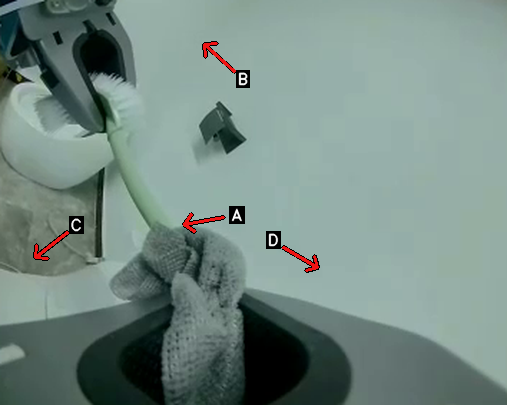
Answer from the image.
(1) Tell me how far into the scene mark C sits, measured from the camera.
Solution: 0.730 m.
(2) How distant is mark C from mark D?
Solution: 1.219 m.
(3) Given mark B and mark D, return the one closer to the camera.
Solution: Mark D.
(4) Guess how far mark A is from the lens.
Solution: 0.818 m.
